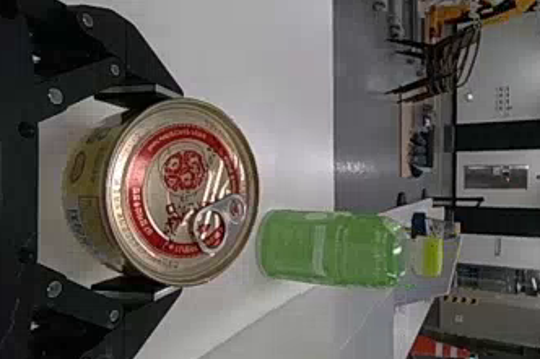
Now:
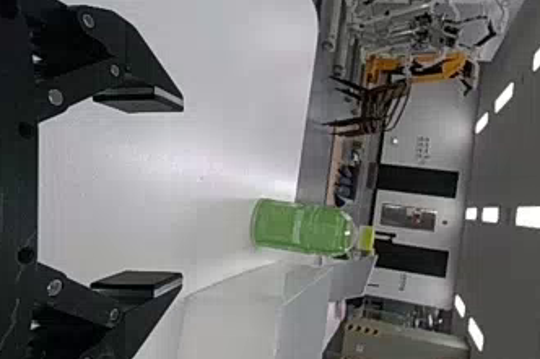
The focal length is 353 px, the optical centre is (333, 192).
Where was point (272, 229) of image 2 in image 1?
[284, 259]
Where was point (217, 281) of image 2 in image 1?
[202, 353]
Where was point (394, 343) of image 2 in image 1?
[495, 312]
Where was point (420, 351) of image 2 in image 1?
[526, 319]
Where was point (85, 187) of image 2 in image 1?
out of view
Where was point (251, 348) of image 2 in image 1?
out of view
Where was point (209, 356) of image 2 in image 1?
out of view
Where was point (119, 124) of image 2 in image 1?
out of view
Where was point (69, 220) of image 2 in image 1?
out of view
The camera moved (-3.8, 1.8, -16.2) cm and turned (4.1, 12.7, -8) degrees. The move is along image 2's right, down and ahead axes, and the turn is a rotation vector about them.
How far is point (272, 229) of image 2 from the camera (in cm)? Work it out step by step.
Match in image 1: (284, 259)
Lens distortion: small
Without the rotation = (284, 259) rotated by (-4.1, -12.7, 8) degrees = (187, 277)
Parallax in x = 187 − 272 = -85 px
Pixels from centre = 187 − 333 = -146 px
Depth = (focal length × move right − pixels from centre × move ahead) ÷ parallax = (353 × (-3.8) − (-146) × (-16.2)) ÷ (-85) = (-1341.4 − 2365.2) ÷ (-85) = -3706.6 ÷ (-85) = 43.6 cm
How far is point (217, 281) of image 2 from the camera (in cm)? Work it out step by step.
Match in image 1: (202, 353)
Lens distortion: small
Without the rotation = (202, 353) rotated by (-4.1, -12.7, 8) degrees = (68, 379)
Parallax in x = 68 − 217 = -149 px
Pixels from centre = 68 − 333 = -265 px
Depth = (focal length × move right − pixels from centre × move ahead) ÷ parallax = (353 × (-3.8) − (-265) × (-16.2)) ÷ (-149) = (-1341.4 − 4293) ÷ (-149) = -5634.4 ÷ (-149) = 37.8 cm
